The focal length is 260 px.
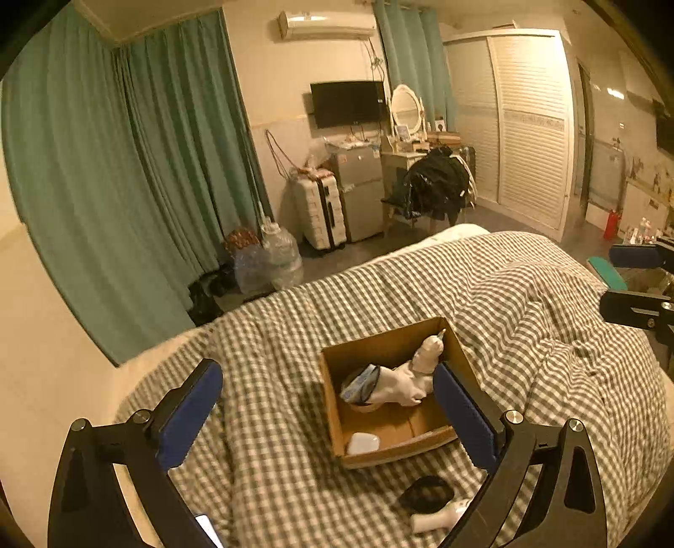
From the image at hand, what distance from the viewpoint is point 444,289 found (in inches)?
22.72

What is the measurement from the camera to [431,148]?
2.045 meters

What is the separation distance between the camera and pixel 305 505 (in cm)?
24.9

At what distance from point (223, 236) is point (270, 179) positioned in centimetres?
66.7

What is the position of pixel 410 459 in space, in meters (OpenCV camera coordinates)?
(0.134, 0.271, 0.334)

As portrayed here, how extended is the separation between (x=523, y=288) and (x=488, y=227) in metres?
2.060

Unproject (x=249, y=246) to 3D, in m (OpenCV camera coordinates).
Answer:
(-0.645, -0.358, 2.089)

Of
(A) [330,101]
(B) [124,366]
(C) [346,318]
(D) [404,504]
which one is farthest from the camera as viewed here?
(A) [330,101]

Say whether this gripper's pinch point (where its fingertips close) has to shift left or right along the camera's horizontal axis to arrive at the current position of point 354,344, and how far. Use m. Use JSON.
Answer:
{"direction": "right", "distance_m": 0.044}

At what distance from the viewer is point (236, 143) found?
185.3cm

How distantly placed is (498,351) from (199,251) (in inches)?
90.72

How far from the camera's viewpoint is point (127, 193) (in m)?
1.146

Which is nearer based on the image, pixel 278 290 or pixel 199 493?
pixel 199 493

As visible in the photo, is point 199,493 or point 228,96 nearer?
point 199,493

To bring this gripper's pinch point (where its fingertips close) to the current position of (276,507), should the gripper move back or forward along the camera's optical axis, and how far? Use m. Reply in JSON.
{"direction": "forward", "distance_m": 0.103}

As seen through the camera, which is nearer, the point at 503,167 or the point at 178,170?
the point at 178,170

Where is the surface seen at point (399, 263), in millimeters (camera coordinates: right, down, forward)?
(191, -69, 668)

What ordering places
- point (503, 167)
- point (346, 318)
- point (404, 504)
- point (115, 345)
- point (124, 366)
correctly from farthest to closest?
point (503, 167) → point (115, 345) → point (124, 366) → point (346, 318) → point (404, 504)

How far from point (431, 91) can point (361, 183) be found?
1.490m

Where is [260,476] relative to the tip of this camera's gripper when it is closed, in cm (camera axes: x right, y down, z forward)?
(-8.7, 21.2, 13.9)

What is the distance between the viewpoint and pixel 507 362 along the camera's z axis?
1.262 ft

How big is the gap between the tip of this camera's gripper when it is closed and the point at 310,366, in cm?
35.9

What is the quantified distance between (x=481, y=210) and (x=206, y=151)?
2795mm

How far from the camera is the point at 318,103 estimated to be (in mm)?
1786

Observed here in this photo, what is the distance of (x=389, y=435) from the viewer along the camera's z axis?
37.3cm

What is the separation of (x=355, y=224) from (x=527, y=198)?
180.1cm

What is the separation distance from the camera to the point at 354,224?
6.964 ft
